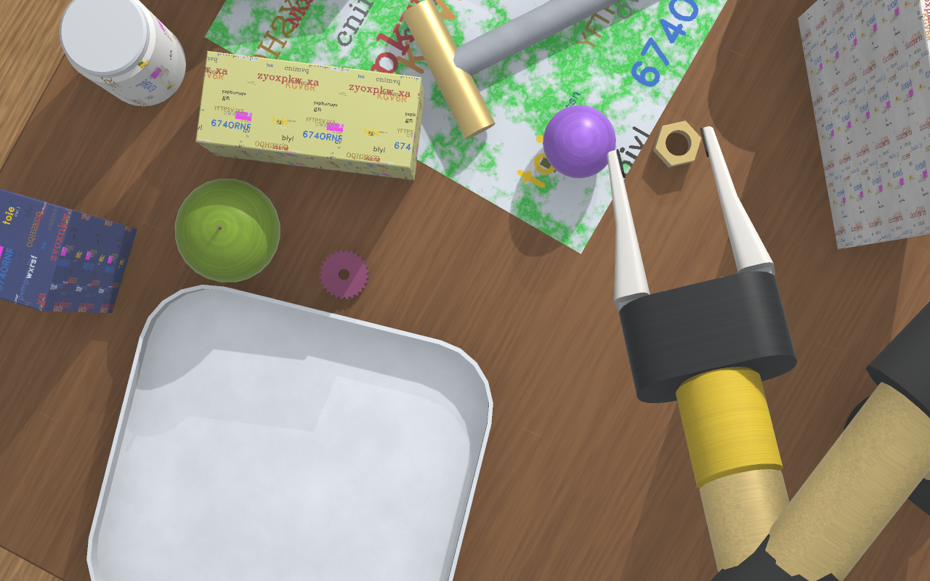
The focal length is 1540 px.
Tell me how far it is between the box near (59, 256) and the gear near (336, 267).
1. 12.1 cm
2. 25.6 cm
2
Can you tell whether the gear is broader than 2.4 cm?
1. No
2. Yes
2
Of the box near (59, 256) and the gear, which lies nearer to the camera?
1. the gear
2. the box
2
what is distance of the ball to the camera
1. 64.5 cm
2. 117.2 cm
2
